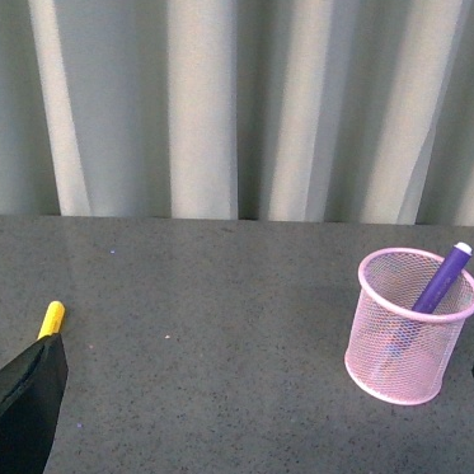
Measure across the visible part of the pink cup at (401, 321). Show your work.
Actual size ≈ 12.5 cm
Edge pixels: (369, 392), (433, 254)
Size in the image = √((433 − 369)² + (392 − 254)²) = 152 px
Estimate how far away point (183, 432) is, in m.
0.38
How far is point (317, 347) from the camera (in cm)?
46.2
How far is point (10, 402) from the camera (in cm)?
7.7
